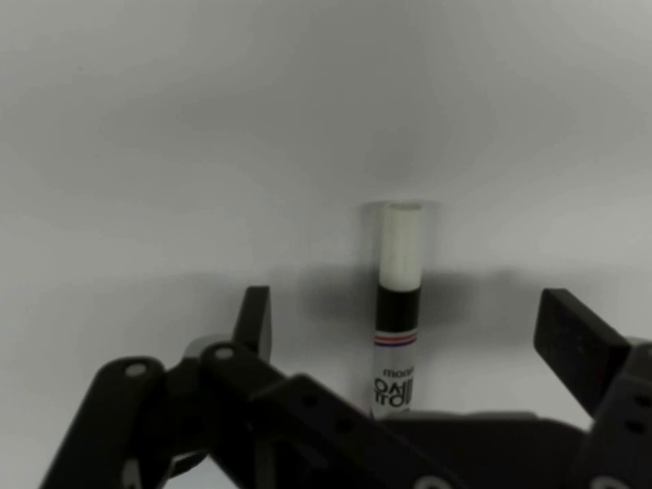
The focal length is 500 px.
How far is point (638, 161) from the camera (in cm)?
17.4
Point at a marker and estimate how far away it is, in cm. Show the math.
Position in the image: (400, 277)
Edges: (376, 309), (418, 312)
Apparent span = √((418 − 376)² + (312 − 309)²) = 42 px
True span ≈ 1.4 cm
Distance from the camera = focal length × true span / apparent span = 500 × 1.4 / 42 = 16.7 cm
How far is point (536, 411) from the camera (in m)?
0.21
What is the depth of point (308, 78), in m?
0.16
